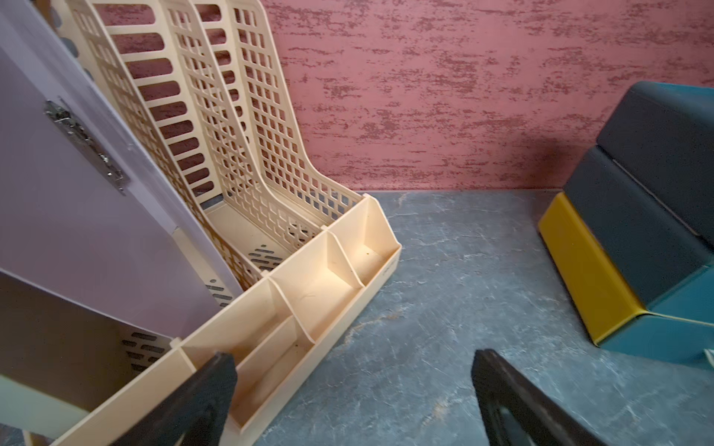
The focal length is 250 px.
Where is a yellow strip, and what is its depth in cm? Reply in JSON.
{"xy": [606, 301], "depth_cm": 28.7}
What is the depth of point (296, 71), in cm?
39.4
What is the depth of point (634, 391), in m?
0.27
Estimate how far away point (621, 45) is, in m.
0.41
